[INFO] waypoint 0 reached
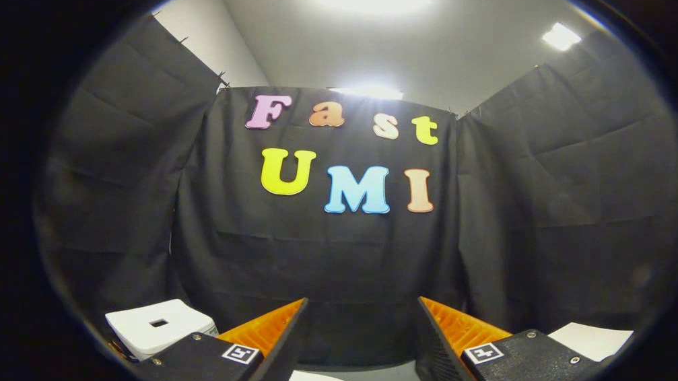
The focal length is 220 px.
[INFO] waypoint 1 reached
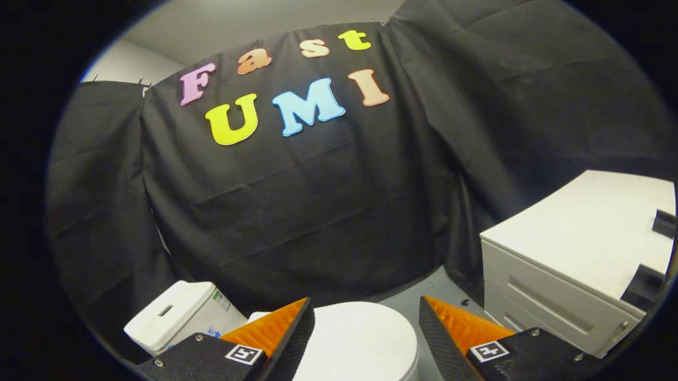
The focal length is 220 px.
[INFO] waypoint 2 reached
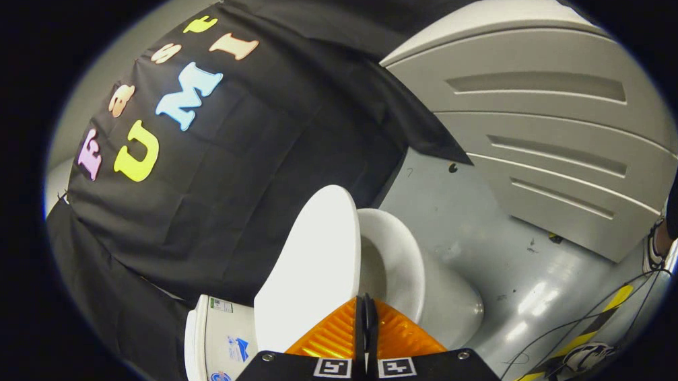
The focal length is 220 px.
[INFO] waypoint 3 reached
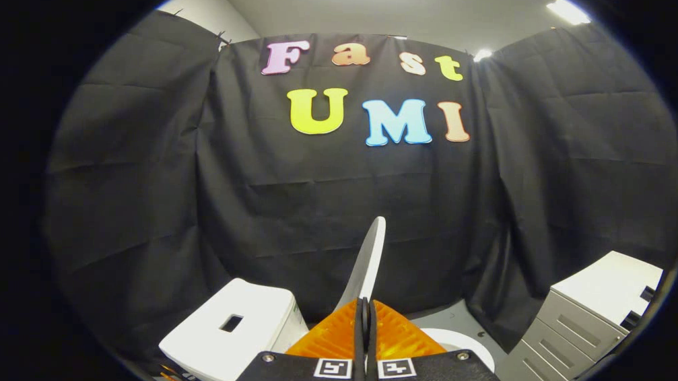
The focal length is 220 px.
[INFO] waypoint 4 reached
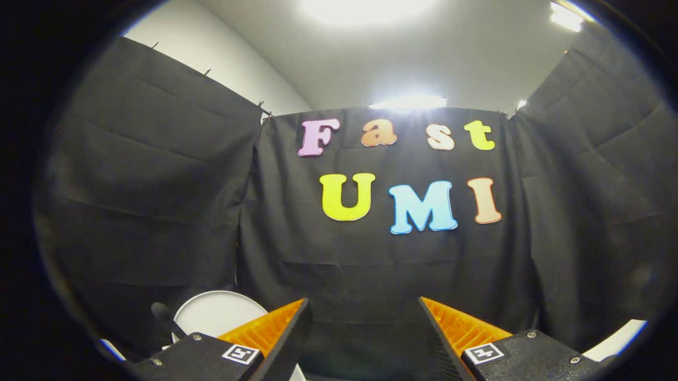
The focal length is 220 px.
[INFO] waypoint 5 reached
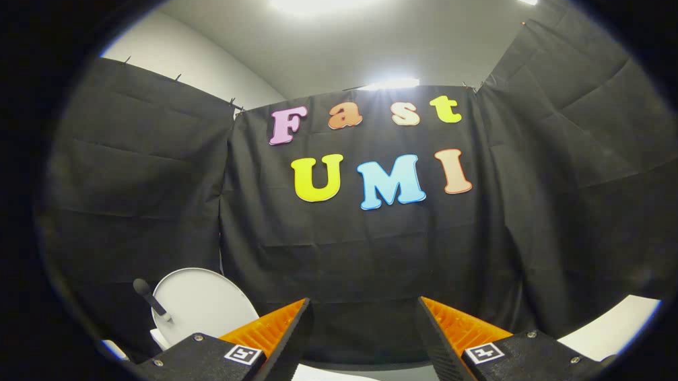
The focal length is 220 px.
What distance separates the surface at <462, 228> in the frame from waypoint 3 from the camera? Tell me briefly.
44.8 in or so.
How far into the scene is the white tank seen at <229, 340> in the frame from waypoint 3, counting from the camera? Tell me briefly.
The white tank seen at <229, 340> in the frame from waypoint 3 sits about 9.6 in away.
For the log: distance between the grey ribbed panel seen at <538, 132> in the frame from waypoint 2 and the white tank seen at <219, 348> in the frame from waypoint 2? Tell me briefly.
Close to 26.8 in.
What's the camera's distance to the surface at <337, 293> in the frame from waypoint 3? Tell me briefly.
I'd estimate 41.6 in.
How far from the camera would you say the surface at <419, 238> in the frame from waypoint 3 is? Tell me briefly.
Roughly 43.3 in.
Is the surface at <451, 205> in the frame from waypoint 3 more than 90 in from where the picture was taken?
No.
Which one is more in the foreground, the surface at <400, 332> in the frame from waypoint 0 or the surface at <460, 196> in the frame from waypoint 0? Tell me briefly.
That would be the surface at <400, 332> in the frame from waypoint 0.
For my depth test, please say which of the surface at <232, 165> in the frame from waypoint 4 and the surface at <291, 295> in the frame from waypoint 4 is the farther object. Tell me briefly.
The surface at <232, 165> in the frame from waypoint 4.
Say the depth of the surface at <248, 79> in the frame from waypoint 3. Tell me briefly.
Around 43.8 in.
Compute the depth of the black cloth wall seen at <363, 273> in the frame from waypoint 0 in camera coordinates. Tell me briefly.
I'd say 42.6 in.
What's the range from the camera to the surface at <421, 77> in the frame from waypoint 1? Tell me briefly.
Somewhere near 40.8 in.
